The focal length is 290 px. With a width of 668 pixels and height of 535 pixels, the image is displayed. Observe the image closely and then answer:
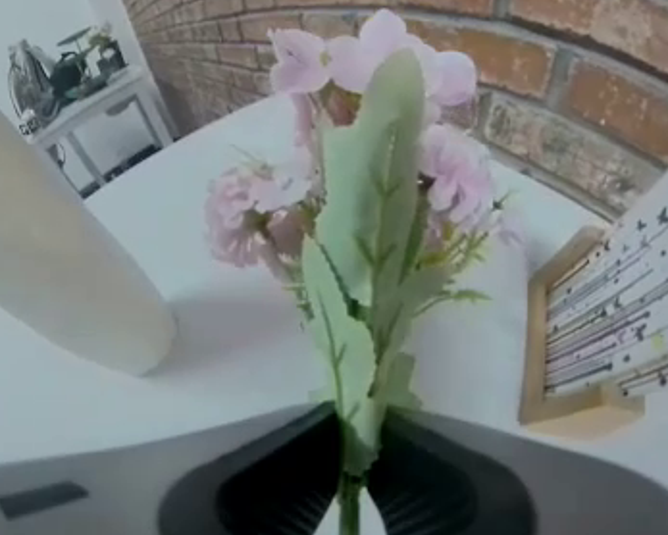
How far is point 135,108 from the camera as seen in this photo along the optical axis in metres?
1.75

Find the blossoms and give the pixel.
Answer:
[387, 37]

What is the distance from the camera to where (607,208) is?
19.2 cm

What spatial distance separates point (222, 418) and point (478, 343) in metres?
0.16

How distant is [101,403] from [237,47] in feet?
2.26

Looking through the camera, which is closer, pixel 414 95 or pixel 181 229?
pixel 414 95

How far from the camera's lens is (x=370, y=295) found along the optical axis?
0.10 metres

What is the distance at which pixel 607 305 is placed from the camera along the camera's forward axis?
10.4cm

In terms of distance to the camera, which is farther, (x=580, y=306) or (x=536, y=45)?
(x=536, y=45)

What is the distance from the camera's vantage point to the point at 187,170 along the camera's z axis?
13.31 inches

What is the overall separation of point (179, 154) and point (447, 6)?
36.7 cm

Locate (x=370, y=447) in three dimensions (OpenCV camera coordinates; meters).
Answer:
(0.012, 0.063, 0.092)

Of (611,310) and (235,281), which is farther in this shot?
(235,281)

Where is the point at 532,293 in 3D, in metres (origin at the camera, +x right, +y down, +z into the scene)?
(0.133, 0.018, 0.170)

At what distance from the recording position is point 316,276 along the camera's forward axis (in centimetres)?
9.9

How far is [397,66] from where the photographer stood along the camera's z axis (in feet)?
0.26

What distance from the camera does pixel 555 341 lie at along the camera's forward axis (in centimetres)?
13.3

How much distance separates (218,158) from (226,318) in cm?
23.0
